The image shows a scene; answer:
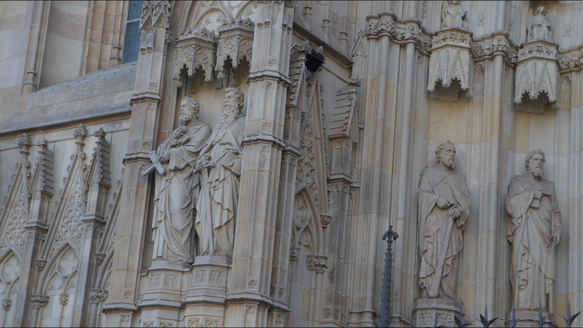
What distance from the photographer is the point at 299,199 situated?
17.9 metres

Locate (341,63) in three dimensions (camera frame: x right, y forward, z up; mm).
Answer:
(774, 19375, 1558)

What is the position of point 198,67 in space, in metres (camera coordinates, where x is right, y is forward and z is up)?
(-1.35, 18.22, 1.41)

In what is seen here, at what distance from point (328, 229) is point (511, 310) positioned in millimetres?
3004

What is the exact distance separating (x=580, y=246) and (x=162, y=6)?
23.5 feet

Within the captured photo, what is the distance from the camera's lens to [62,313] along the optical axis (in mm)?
19469

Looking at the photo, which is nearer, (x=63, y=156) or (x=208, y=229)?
(x=208, y=229)

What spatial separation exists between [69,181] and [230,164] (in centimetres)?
415

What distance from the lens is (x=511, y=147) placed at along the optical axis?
1934cm

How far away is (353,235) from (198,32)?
3.76 meters

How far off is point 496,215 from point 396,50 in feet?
9.87

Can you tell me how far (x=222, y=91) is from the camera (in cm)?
1830

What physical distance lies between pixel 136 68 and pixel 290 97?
281cm

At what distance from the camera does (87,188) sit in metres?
19.9

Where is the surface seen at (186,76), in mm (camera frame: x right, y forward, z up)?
(-1544, 18453, 1289)

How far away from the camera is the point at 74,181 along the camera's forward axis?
20219 millimetres

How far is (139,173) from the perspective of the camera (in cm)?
1802

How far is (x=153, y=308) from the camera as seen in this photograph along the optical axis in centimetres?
1686

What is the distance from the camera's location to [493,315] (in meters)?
18.2

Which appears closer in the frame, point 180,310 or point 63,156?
point 180,310
